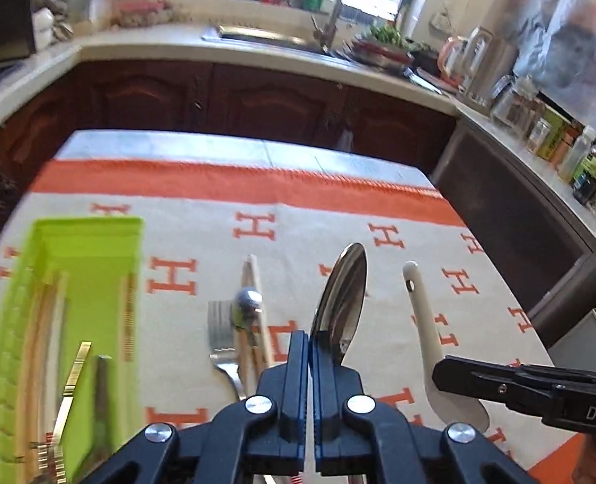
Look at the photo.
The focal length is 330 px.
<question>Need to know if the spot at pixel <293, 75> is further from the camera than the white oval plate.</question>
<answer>This photo doesn't show any white oval plate.</answer>
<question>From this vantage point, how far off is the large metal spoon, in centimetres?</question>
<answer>~12.8 cm.</answer>
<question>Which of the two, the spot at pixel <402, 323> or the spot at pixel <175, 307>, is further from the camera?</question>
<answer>The spot at pixel <402, 323>.</answer>
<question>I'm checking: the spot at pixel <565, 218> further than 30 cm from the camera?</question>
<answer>Yes.</answer>
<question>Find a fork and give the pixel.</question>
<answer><221, 338></answer>
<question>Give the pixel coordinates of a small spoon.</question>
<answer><249, 303></answer>
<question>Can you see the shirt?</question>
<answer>No.</answer>
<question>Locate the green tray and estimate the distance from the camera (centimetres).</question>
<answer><71, 343>, 20.8 cm</answer>
